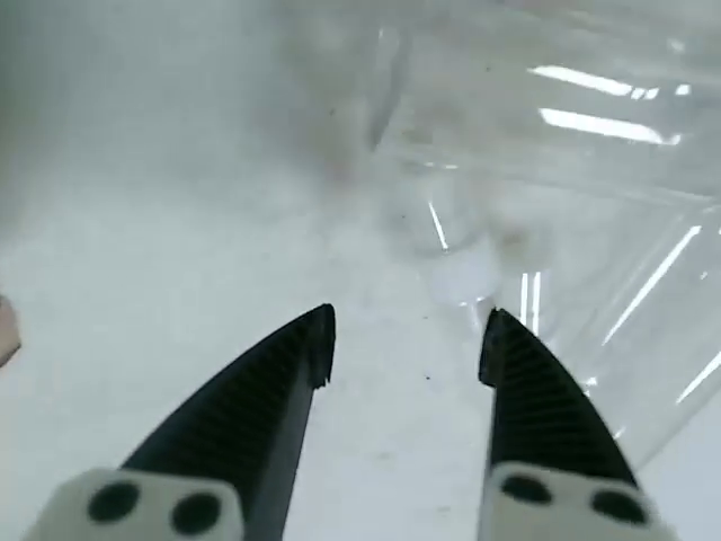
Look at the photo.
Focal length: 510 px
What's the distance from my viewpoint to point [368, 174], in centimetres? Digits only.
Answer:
15.1
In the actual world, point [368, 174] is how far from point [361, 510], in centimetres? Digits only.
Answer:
14.9
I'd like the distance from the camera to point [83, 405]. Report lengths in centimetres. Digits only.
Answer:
17.6
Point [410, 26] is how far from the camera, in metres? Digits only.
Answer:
0.134
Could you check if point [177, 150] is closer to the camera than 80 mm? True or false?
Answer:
false
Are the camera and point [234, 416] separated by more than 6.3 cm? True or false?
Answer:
true
